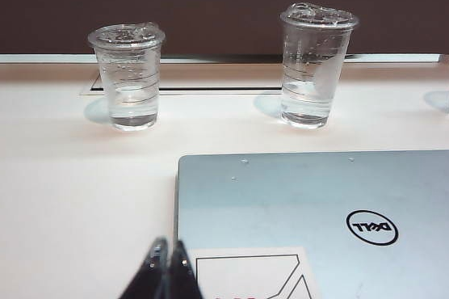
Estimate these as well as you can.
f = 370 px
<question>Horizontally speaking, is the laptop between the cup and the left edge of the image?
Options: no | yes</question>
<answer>no</answer>
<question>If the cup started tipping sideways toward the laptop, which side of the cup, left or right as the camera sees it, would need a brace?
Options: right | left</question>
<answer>right</answer>
